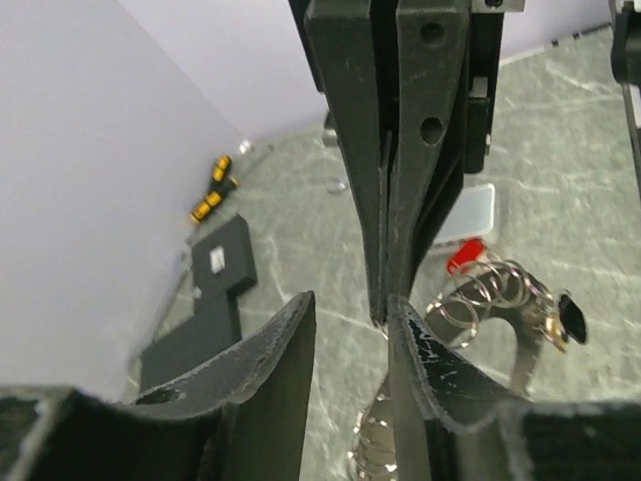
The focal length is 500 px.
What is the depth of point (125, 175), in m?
0.81
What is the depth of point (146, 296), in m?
0.81
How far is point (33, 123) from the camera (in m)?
0.69
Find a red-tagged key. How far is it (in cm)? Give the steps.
Pixel: (473, 248)
Edges: (446, 265), (483, 243)
Apparent size = sqrt((483 - 446)^2 + (265 - 243)^2) = 43 px
Physical size ≈ 4.6 cm
Depth = focal length * physical size / apparent size = 500 * 4.6 / 43 = 53.5 cm
